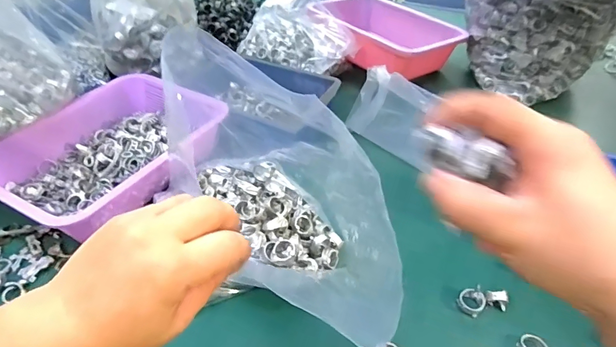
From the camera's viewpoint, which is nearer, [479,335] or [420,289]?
[479,335]

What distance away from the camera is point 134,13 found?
2.167ft

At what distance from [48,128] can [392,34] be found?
74.8 cm

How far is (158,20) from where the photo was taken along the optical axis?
0.695 meters

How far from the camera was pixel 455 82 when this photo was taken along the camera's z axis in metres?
0.883

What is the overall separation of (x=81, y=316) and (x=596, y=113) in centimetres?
104.6

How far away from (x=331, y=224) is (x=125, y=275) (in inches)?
12.97

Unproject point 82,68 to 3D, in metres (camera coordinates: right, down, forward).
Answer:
(-0.427, -0.199, 0.762)

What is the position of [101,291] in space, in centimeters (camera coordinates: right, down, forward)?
(-10.0, 5.7, 19.4)

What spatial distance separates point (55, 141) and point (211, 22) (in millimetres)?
487

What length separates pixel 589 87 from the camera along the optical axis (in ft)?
2.983

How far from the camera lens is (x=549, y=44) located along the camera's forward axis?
73.9cm

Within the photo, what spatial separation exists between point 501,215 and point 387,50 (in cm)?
63.4

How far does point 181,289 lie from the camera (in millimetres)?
204

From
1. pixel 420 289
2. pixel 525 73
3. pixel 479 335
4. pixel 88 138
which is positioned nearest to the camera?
pixel 479 335

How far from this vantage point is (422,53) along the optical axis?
773mm

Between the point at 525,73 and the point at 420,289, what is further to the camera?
the point at 525,73

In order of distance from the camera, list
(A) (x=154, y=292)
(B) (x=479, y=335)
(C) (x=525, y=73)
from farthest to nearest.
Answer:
(C) (x=525, y=73) → (B) (x=479, y=335) → (A) (x=154, y=292)

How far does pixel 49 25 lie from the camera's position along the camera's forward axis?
78.3 centimetres

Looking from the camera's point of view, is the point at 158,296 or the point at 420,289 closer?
the point at 158,296

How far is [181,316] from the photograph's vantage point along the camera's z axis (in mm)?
224

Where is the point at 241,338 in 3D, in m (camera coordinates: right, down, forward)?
(-0.071, 0.177, 0.431)

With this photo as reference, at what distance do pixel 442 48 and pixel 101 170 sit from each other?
0.634 meters
